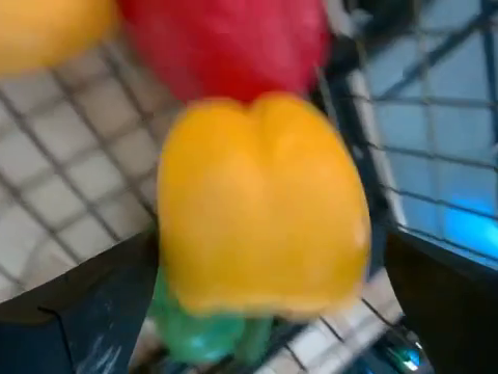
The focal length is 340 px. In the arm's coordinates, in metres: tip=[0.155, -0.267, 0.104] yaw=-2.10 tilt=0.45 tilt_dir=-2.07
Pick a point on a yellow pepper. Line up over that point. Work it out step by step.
Yellow pepper: pixel (261, 203)
Spot straight below the gripper: (274, 247)
Error right in the picture ≈ -0.008 m
Error up in the picture ≈ 0.018 m
Picture right, in the arm's axes = (cos(yaw), sin(yaw)) = (cos(-2.10), sin(-2.10)) = (-0.505, -0.863)
Picture up, in the arm's axes = (-sin(yaw), cos(yaw)) = (0.863, -0.505)
Move = error right × picture right + error up × picture up = -0.008 × (-0.505, -0.863) + 0.018 × (0.863, -0.505) = (0.020, -0.002) m
Goal = tip + move = (0.155, -0.267) + (0.020, -0.002) = (0.175, -0.269) m
Length of the move = √(0.020² + (-0.002)²) = 0.02010 m
Lined up already (within 0.02 m)? 0.02010 ≥ 0.02, so no
